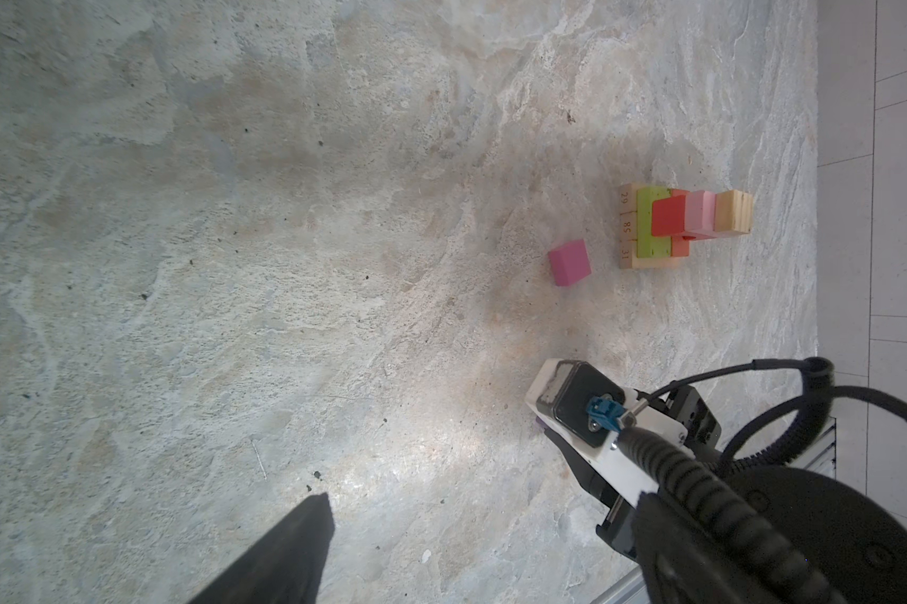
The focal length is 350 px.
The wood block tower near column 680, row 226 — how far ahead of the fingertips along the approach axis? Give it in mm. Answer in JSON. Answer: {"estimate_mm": 236}
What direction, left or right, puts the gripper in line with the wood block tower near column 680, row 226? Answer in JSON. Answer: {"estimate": "right"}
